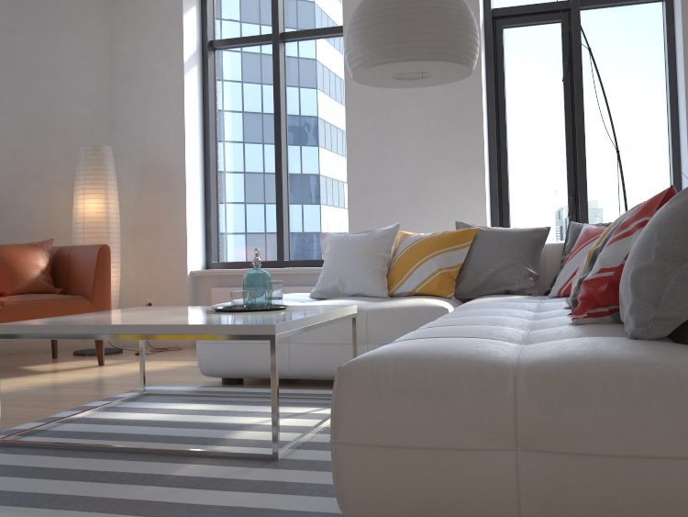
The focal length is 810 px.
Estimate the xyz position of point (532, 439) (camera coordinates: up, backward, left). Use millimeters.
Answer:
(-381, -1754, -397)

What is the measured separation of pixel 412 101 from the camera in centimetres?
585

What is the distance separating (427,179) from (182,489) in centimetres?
387

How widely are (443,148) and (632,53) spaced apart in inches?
60.8

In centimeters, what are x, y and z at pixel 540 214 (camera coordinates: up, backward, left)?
(33, -608, -145)

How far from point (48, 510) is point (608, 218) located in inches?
188

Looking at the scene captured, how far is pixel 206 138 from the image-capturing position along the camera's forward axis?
6629mm

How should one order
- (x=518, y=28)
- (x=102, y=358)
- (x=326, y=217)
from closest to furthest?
(x=102, y=358) → (x=518, y=28) → (x=326, y=217)

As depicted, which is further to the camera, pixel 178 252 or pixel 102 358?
pixel 178 252

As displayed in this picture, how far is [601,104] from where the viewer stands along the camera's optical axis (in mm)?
5965

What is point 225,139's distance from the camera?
672 cm

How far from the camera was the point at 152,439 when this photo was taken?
2.96m

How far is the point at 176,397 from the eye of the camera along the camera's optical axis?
3887mm

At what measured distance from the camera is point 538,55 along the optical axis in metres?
6.07

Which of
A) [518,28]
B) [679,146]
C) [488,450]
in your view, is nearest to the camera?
[488,450]

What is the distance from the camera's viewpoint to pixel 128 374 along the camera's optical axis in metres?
4.85

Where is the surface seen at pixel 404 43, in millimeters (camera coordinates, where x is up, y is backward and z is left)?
(886, -3337, -248)

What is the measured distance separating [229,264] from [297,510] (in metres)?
4.59

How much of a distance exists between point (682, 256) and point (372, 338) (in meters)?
2.19

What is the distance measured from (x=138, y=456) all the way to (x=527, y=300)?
2088 millimetres

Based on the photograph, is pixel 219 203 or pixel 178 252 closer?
pixel 178 252

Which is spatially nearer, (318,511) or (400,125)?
(318,511)

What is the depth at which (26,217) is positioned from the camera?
20.1 feet
